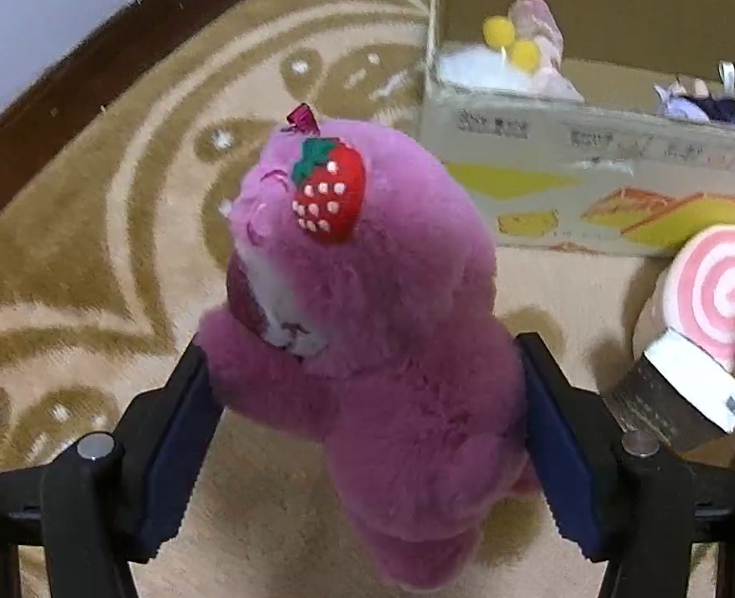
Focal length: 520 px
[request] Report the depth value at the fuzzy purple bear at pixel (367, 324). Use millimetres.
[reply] roughly 94 mm
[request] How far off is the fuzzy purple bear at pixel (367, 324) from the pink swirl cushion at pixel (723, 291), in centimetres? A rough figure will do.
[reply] roughly 18 cm
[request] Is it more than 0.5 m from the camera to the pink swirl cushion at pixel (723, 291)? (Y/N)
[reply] N
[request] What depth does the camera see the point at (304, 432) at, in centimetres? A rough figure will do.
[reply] roughly 11 cm
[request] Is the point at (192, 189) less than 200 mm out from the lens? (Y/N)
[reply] N
